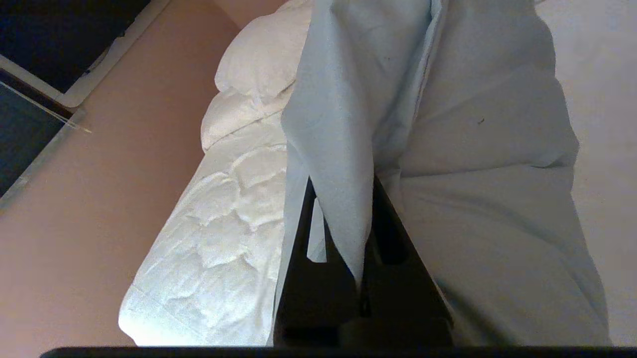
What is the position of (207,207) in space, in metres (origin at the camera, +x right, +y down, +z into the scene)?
(-0.403, 0.097, 1.164)

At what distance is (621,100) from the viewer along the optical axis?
46.6cm

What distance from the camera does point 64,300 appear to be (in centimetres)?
168.4

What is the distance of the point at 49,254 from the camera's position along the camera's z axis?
5.414ft

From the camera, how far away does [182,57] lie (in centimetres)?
221.0

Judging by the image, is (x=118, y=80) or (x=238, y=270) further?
(x=118, y=80)

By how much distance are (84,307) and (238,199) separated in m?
1.392

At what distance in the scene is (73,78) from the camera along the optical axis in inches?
67.49

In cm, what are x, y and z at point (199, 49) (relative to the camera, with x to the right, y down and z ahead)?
(-86.3, -94.5, 230.4)

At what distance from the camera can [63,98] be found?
168.3 cm

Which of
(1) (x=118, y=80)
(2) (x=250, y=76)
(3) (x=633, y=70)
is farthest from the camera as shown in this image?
(1) (x=118, y=80)

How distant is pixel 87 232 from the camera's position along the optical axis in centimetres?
176.9

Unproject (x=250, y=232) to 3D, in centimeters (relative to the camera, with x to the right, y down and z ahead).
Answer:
(-19.2, 14.7, 90.4)

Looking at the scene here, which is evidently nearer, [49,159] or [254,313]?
[254,313]

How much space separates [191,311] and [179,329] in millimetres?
55

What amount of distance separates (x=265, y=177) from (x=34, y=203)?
1.421 m

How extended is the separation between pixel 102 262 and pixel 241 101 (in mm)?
1312

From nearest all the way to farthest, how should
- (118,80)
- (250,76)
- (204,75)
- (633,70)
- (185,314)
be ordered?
(633,70) → (185,314) → (250,76) → (118,80) → (204,75)

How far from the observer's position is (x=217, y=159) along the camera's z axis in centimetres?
135.2

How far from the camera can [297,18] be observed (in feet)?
3.769

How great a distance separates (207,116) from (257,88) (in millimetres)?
477

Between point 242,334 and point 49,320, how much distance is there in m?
1.598

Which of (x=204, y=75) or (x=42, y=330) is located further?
(x=204, y=75)
